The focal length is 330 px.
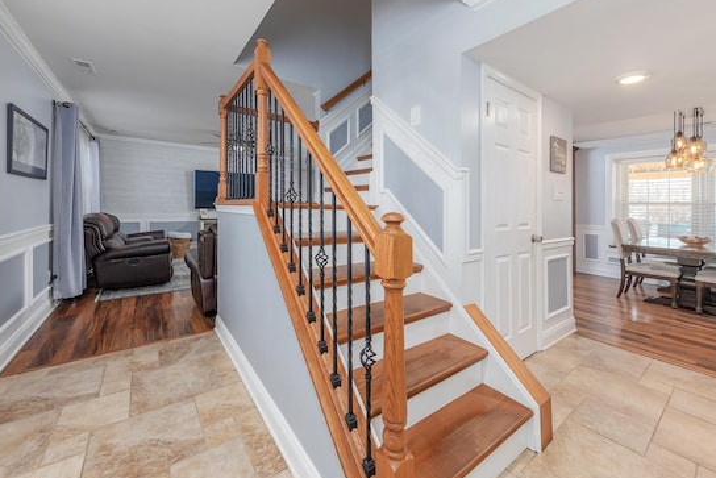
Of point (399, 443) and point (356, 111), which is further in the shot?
point (356, 111)

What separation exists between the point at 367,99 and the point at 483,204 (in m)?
2.30

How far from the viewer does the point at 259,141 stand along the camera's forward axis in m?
1.98

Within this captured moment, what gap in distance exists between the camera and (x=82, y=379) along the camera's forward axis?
2.22 m

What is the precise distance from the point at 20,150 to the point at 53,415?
2.24 meters

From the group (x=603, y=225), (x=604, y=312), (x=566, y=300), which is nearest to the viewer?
(x=566, y=300)

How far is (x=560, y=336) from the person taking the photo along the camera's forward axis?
2.83 m

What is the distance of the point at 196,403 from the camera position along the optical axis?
1.96 m

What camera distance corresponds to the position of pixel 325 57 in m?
3.90

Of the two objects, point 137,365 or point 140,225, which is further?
point 140,225

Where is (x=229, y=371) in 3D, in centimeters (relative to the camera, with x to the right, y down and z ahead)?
(-87, 90, 232)

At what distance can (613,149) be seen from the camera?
5381 millimetres

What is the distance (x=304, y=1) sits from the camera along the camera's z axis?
10.2 ft

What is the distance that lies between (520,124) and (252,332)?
7.70 ft

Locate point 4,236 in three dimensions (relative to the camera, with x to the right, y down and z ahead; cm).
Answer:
(-257, -3, 252)

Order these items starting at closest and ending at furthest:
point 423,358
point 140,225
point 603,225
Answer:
point 423,358 → point 603,225 → point 140,225

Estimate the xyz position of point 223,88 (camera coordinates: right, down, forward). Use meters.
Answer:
(-1.69, -1.90, 4.20)

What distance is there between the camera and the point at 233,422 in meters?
1.81

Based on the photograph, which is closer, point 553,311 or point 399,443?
point 399,443

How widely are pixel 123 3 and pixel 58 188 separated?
2309 millimetres

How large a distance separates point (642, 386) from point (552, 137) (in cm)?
192

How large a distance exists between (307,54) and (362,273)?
3.11 metres

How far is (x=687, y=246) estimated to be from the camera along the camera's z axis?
386 centimetres
